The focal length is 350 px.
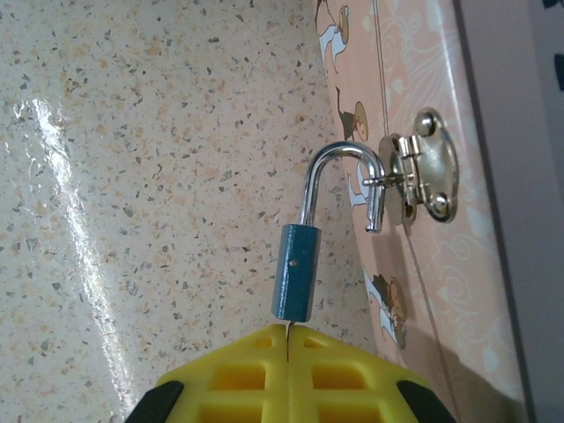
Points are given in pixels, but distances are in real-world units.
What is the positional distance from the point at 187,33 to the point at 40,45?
5.7 cm

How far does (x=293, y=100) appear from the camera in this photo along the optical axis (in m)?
0.143

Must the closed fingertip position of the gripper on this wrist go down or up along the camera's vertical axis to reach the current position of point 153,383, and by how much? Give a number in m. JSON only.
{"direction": "down", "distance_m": 0.033}

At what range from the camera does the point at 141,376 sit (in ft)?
0.446

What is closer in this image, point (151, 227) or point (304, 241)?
point (304, 241)

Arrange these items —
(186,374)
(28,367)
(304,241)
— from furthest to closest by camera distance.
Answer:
(28,367) → (304,241) → (186,374)

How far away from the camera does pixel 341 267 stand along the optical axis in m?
0.144

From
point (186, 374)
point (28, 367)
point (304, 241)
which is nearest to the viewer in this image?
point (186, 374)

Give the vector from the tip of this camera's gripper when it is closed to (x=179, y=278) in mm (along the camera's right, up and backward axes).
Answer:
(-43, 9, -45)

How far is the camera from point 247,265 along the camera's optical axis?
140mm

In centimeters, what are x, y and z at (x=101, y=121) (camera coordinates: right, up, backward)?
(-7.2, 3.7, -13.6)

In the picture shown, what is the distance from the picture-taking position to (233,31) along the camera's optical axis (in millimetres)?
141

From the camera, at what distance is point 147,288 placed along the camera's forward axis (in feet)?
0.448

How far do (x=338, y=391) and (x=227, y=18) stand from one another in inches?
5.56

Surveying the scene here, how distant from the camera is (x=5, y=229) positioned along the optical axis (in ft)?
0.433

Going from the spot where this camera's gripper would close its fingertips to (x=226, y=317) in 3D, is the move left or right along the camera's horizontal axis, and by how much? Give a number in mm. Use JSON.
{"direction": "left", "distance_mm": 25}

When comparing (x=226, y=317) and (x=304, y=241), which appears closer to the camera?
(x=304, y=241)

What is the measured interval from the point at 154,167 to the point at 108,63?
0.149ft

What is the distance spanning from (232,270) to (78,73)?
3.90 inches

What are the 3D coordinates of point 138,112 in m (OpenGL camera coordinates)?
(-0.058, 0.041, -0.137)

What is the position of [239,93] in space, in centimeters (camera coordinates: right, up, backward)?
(-1.8, 4.9, -14.1)

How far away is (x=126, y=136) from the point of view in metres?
0.136

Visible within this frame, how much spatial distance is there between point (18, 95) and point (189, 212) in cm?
8.0

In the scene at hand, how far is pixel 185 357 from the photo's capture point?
13.8 cm

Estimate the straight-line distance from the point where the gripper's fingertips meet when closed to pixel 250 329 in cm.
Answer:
5.1

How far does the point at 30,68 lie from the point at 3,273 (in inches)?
3.17
